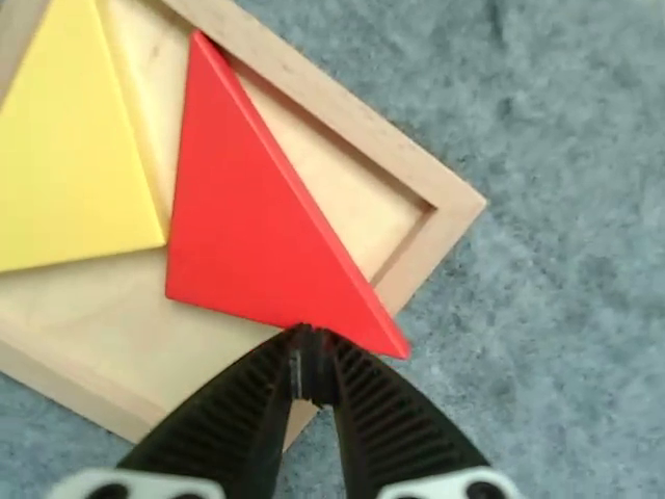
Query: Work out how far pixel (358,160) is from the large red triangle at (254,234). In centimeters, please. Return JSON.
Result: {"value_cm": 3.3}
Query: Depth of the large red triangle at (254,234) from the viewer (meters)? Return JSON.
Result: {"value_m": 0.117}
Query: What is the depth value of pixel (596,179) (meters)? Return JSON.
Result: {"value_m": 0.127}
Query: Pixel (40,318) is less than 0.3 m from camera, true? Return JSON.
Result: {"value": true}
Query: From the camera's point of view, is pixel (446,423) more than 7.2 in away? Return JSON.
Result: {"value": false}
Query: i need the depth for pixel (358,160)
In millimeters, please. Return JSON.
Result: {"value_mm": 122}
